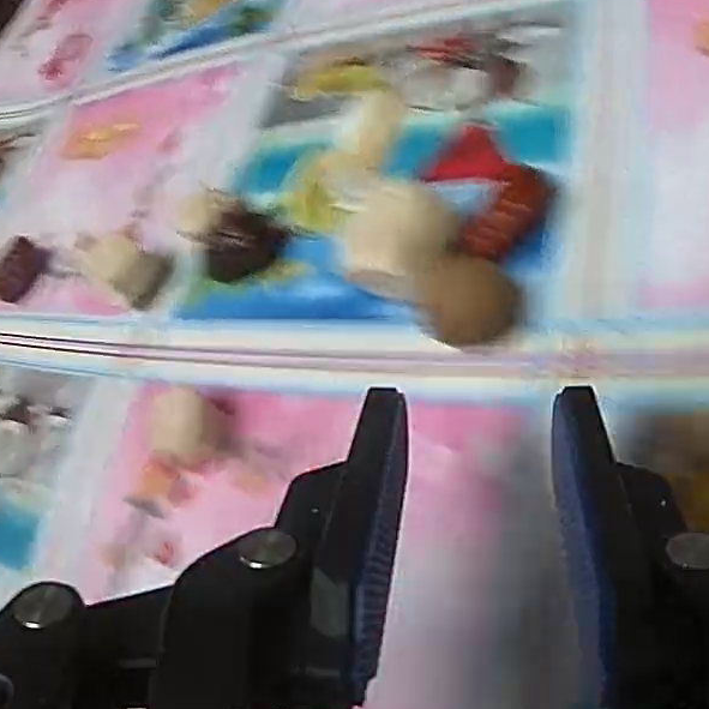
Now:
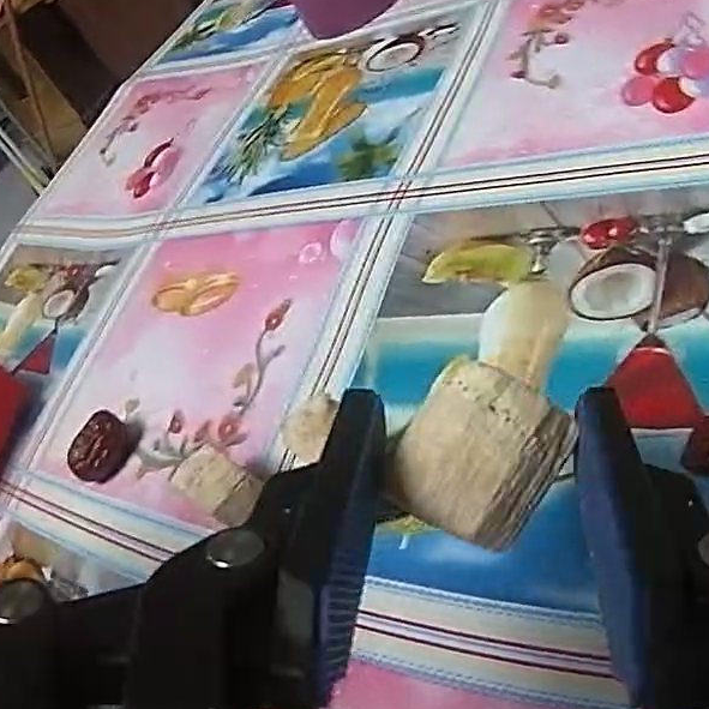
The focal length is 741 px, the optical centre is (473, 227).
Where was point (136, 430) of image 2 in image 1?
[47, 252]
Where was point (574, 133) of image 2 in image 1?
out of view
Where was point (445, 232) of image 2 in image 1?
[313, 62]
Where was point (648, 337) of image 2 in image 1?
[468, 118]
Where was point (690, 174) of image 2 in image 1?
[517, 3]
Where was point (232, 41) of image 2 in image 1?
out of view
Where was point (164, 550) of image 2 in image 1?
[75, 341]
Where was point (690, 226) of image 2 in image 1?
[510, 37]
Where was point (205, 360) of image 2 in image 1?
[109, 188]
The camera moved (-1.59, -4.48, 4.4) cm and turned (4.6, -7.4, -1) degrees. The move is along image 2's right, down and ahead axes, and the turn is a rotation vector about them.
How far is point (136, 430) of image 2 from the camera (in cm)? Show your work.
In image 1: (47, 252)
Lens distortion: too large to triangulate
Depth by eye ≈ 25.0 cm
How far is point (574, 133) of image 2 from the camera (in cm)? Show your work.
In image 1: out of view, so can't triangulate
Depth by eye ≈ 26.3 cm
